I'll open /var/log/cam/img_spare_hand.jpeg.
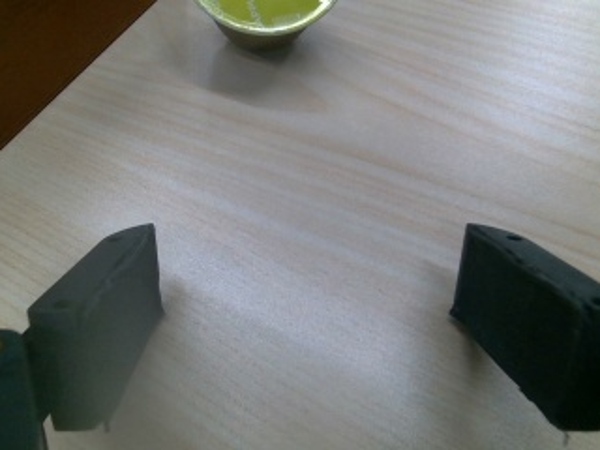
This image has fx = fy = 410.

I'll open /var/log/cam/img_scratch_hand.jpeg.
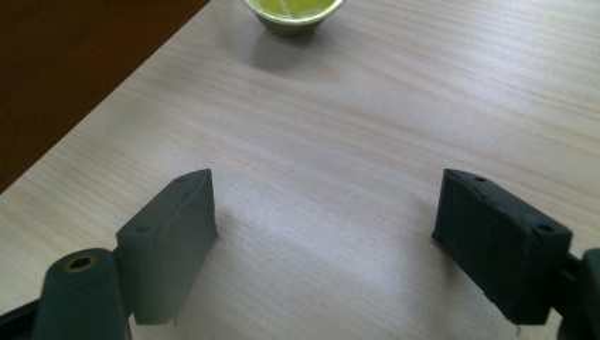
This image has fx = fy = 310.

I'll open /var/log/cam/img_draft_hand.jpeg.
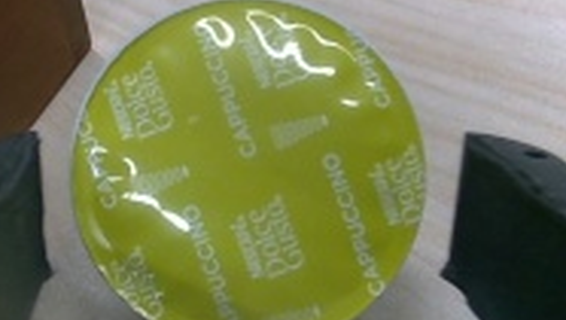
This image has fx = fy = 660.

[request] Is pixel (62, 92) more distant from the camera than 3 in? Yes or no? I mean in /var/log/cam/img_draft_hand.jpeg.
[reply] yes
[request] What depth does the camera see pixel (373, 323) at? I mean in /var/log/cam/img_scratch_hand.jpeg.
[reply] Pixel (373, 323) sits about 3.7 in away.
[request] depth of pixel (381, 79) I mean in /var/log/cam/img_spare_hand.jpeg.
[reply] About 5.8 in from the camera.
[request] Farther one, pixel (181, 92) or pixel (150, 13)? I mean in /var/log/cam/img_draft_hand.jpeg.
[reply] Probably pixel (150, 13).
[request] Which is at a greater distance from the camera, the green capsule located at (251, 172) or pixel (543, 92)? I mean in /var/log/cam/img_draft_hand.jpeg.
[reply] Pixel (543, 92) is the farther one.
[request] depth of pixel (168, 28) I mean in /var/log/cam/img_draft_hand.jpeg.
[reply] It's roughly 3.6 in from the lens.
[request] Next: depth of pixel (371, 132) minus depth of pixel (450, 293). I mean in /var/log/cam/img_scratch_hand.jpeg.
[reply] Around 1.2 in deeper.
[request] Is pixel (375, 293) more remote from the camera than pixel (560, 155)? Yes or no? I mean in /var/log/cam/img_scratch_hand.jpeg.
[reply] no
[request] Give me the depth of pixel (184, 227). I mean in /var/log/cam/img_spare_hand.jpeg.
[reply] Roughly 4.6 in from the viewpoint.
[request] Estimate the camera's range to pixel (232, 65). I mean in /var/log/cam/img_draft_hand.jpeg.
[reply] It's 3.5 in away.
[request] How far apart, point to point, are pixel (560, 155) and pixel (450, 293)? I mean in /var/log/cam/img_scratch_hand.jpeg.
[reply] That's roughly 3.0 in.
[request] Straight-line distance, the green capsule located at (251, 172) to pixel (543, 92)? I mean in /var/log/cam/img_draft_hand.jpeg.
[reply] Best guess: 3.5 in.
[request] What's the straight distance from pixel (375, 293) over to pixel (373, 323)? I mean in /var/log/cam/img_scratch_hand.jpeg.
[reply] Somewhere around 0.3 in.
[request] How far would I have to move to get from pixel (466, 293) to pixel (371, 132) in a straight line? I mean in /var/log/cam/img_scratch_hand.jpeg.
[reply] Around 2.6 in, point to point.
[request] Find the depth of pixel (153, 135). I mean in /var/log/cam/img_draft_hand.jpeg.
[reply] Pixel (153, 135) sits about 3.4 in away.
